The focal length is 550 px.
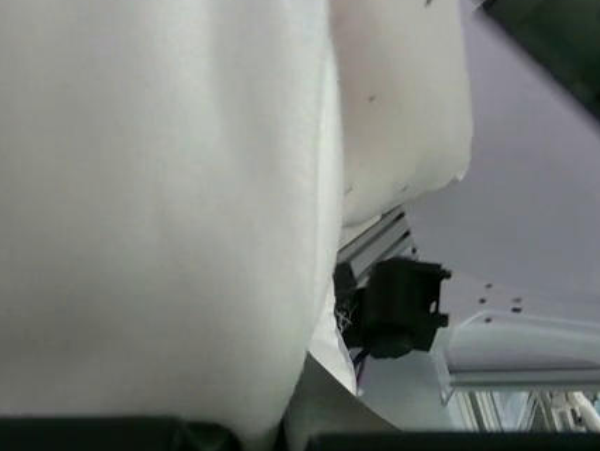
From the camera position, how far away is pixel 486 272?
825 mm

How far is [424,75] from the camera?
568 mm

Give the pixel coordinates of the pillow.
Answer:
[89, 165]

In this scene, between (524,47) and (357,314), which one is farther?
(357,314)

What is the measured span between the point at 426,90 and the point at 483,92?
209mm

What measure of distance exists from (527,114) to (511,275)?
22.8 centimetres

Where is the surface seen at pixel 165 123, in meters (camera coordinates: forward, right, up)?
(0.116, -0.028, 0.021)

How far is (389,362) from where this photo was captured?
2.408 feet

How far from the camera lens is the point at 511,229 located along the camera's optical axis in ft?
2.573

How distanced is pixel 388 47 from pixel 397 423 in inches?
18.63

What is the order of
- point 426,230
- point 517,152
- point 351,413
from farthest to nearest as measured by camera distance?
point 426,230 > point 517,152 > point 351,413

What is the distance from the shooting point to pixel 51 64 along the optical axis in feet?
0.385

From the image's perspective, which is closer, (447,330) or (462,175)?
(447,330)

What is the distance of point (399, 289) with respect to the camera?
1.696 feet

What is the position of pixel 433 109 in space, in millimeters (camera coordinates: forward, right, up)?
(581, 136, 119)

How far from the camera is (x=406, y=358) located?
780mm

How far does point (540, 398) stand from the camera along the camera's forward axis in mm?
1274

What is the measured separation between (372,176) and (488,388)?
50.1cm
